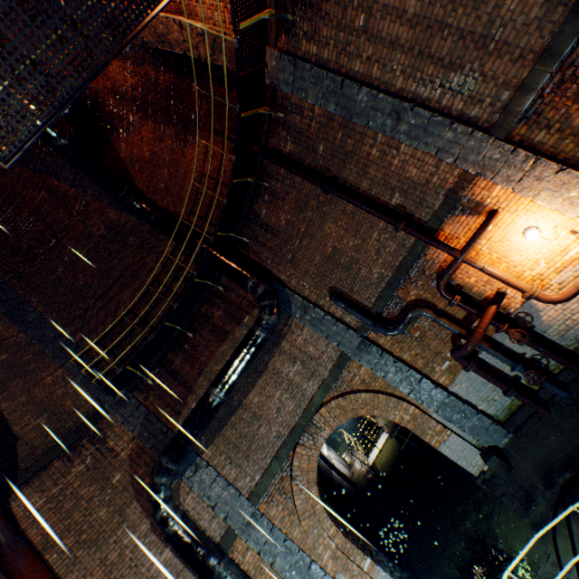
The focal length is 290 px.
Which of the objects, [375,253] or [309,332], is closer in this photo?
[375,253]

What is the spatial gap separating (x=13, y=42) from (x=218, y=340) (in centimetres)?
777

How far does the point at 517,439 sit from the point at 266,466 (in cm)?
646

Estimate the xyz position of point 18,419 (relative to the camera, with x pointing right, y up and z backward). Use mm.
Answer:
(-7469, -3579, -7980)

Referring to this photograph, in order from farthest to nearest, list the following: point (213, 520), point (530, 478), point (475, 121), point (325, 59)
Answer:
1. point (213, 520)
2. point (530, 478)
3. point (325, 59)
4. point (475, 121)

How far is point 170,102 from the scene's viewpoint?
27.3 feet

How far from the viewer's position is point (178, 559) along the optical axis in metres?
6.94

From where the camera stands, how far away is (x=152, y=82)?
8.07 metres

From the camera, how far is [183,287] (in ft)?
33.1

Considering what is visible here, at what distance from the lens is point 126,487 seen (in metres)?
7.63

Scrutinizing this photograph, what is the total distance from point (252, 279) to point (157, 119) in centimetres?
562

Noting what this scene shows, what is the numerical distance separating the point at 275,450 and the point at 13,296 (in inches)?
363

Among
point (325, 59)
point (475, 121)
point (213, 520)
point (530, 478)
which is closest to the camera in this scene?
point (475, 121)

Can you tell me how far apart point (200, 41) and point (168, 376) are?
9.22 meters

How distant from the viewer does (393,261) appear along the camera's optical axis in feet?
24.9

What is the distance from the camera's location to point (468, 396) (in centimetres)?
760

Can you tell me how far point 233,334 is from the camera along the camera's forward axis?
9.52 metres

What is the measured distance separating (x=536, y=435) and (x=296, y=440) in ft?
19.2

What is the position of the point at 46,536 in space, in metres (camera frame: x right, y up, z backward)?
(-5.55, -5.65, -6.61)

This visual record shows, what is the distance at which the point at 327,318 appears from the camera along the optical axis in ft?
28.0

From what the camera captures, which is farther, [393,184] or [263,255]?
[263,255]

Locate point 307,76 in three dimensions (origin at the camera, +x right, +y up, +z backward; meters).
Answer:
(0.38, 4.57, -6.21)

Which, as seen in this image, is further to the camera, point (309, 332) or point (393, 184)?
point (309, 332)
